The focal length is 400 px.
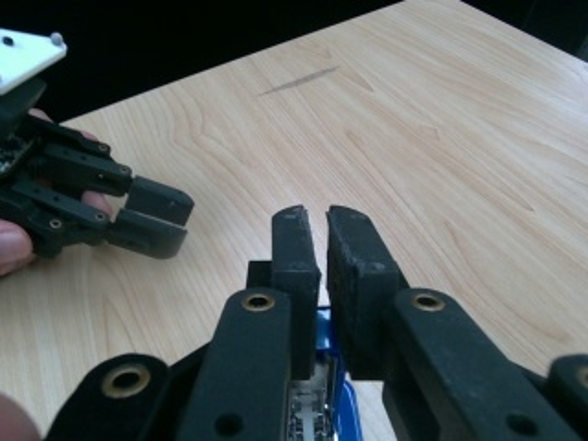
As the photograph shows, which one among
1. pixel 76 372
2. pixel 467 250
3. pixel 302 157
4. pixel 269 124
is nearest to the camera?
pixel 76 372

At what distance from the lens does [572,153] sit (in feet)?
1.04

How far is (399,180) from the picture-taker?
0.31 meters

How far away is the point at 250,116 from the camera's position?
0.36 m

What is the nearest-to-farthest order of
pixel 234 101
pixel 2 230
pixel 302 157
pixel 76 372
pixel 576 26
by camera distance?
1. pixel 2 230
2. pixel 76 372
3. pixel 302 157
4. pixel 234 101
5. pixel 576 26

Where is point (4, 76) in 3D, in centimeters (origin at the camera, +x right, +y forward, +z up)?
(-12.4, 16.7, 6.2)

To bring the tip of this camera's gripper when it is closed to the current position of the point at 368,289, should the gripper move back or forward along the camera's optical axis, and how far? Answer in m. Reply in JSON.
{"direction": "back", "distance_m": 0.037}

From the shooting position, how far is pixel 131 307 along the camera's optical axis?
0.25 m

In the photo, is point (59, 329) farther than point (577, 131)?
No

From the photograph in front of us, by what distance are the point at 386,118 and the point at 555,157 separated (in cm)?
13.5

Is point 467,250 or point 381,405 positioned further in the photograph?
point 467,250

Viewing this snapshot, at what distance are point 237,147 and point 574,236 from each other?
0.840 ft

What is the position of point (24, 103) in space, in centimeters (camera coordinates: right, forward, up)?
(-13.0, 18.9, 5.6)

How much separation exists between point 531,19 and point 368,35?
118.4 cm

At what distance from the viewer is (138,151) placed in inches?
13.59

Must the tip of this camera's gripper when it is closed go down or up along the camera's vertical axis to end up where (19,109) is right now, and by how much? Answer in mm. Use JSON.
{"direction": "up", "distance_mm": 59}

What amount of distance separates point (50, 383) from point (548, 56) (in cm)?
49.9

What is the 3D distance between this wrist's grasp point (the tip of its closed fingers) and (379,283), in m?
0.04

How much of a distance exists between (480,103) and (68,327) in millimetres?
370

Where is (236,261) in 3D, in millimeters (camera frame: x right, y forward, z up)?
(-39, 271, -28)

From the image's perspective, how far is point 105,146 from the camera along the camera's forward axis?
0.24 m

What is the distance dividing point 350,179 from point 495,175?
109mm

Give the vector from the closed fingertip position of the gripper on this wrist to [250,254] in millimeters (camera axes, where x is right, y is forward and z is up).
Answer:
(-36, 161, -17)

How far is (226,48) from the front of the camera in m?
0.58

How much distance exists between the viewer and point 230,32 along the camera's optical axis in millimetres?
566

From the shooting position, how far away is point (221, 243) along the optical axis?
0.920 ft

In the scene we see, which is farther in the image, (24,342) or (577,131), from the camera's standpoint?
(577,131)
